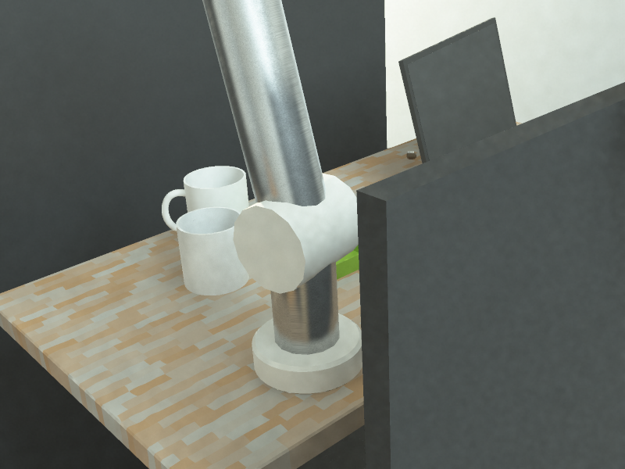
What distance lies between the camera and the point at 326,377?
81.4 centimetres

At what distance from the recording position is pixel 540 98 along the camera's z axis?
4.13m

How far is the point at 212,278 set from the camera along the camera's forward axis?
3.325 ft

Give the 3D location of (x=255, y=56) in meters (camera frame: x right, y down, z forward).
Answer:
(-0.052, -0.162, 0.720)

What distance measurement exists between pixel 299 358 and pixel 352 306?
17.3cm

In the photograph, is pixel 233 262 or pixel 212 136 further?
pixel 212 136

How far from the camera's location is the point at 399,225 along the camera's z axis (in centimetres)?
38.2

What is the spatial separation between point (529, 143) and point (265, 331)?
49.6cm

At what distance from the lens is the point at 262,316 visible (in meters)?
0.97

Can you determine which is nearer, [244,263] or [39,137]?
[244,263]

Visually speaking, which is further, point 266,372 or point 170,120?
point 170,120

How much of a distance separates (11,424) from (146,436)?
80.3cm

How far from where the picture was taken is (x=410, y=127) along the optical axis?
160.99 inches

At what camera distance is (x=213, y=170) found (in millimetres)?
1179

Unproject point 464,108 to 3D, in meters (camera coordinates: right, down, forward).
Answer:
(0.257, -0.214, 1.338)

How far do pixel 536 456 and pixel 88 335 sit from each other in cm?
58.2

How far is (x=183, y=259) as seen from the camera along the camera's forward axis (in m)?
1.02

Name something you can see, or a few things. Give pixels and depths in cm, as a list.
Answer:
- mug (210,252): 99.7 cm
